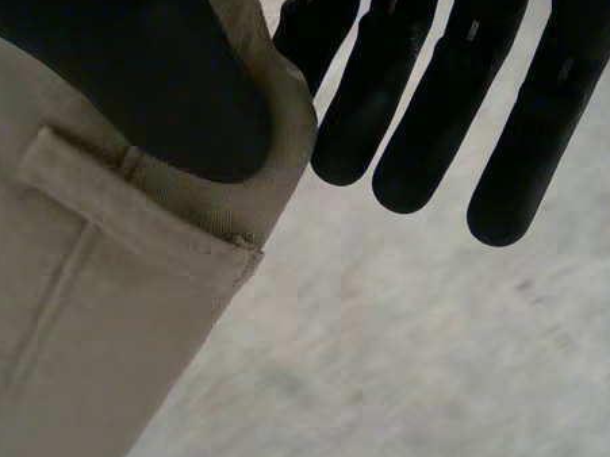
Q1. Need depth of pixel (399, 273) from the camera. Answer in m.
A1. 0.62

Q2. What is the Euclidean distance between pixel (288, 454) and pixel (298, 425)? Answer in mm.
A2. 28

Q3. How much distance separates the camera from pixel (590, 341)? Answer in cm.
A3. 64

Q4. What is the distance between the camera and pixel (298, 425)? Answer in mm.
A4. 507

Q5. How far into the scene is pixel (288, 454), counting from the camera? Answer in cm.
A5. 49

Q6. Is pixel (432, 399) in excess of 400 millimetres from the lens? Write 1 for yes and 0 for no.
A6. 1

